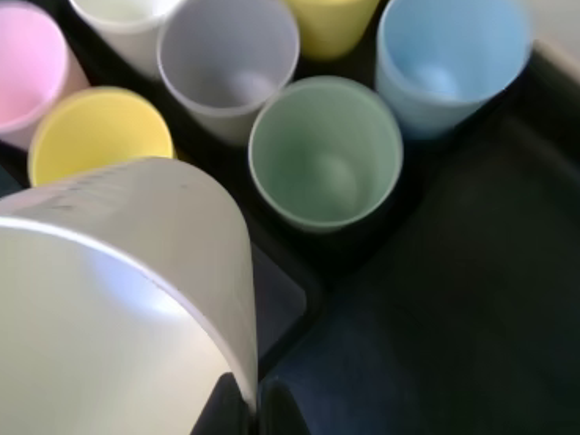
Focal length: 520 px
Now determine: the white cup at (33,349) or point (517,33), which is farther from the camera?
point (517,33)

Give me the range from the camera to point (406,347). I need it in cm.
Close to 33.8 cm.

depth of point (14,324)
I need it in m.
It's 0.128 m away.

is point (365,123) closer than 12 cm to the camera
no

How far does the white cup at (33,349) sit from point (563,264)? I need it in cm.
That's roughly 33.0 cm.

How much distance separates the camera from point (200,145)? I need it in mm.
345 mm or so.

